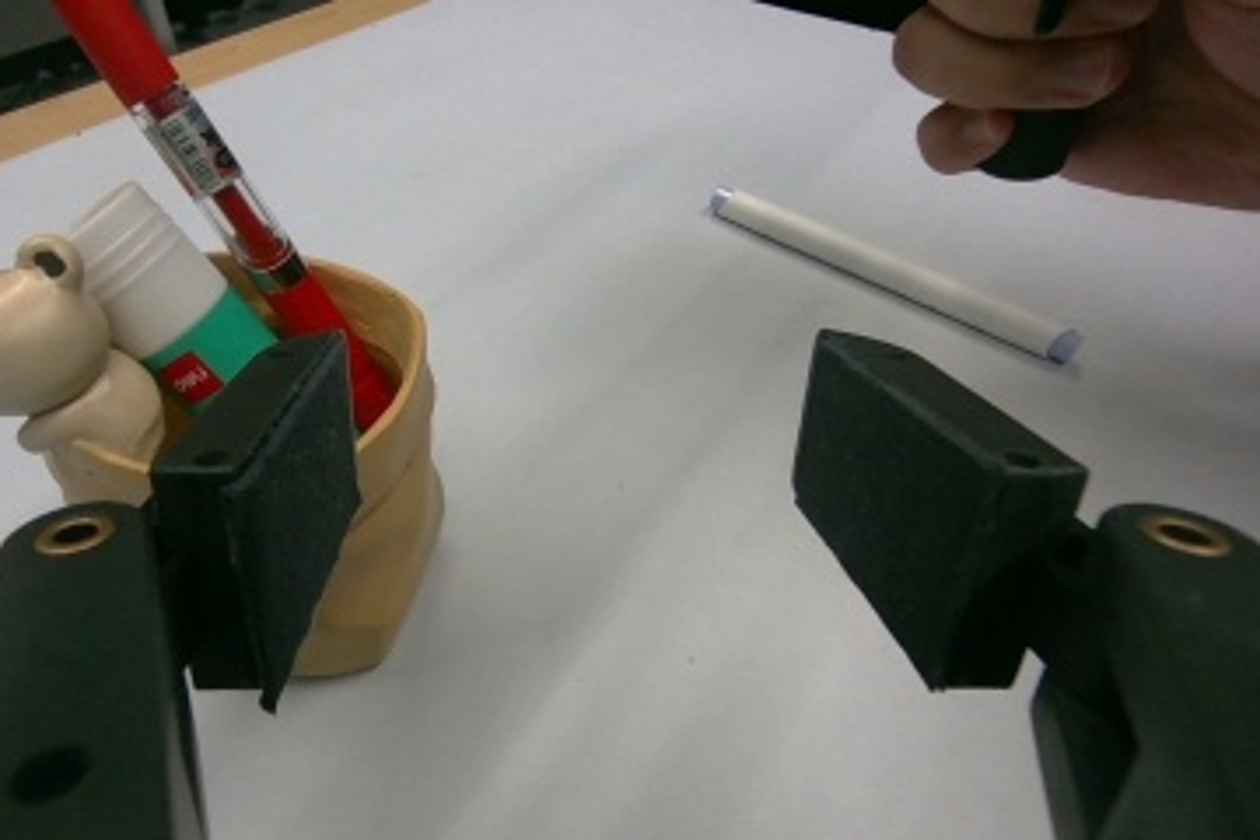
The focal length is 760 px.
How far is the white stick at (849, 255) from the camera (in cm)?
27.9
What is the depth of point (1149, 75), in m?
0.20
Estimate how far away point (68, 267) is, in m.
0.13
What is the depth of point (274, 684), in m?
0.08
